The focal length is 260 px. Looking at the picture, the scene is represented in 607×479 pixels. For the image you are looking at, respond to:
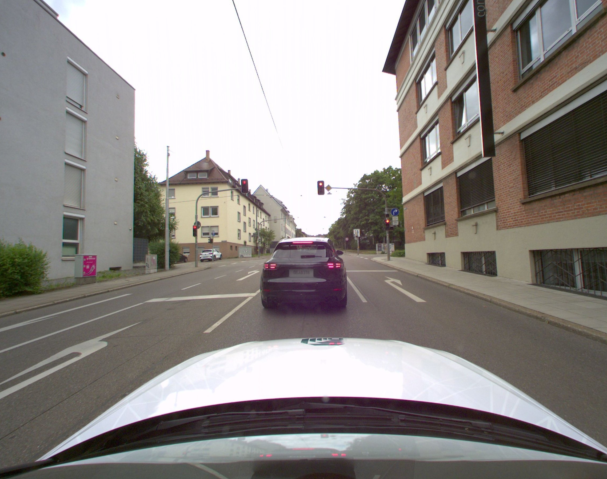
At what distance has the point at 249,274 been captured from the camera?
530 inches

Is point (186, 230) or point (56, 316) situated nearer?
point (56, 316)

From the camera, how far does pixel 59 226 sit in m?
13.6

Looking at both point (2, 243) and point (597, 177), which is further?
point (2, 243)

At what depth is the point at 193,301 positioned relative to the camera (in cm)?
729

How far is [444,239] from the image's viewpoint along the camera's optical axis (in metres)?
13.0

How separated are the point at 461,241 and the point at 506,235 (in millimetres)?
2871

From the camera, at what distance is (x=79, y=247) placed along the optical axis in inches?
587

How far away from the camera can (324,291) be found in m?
5.22

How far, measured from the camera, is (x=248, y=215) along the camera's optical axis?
4980 cm

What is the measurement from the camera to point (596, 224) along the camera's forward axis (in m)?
5.64

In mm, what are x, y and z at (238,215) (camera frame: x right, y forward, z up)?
(-10634, 43325, 3892)

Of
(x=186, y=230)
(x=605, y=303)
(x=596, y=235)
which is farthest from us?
(x=186, y=230)

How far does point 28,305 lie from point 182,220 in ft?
106

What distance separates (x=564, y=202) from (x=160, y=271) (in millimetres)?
19291

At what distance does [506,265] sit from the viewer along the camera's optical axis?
8573 mm

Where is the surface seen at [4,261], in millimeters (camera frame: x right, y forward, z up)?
(-9660, 8987, -714)

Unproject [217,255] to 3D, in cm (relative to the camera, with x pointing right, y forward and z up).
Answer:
(-1135, 3502, -207)

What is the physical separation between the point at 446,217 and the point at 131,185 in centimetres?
2028

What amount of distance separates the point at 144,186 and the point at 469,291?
73.7ft

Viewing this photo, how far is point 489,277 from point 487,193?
3273 millimetres

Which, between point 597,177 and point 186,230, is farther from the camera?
point 186,230

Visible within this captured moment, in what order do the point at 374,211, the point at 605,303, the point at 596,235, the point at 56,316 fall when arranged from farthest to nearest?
1. the point at 374,211
2. the point at 56,316
3. the point at 596,235
4. the point at 605,303
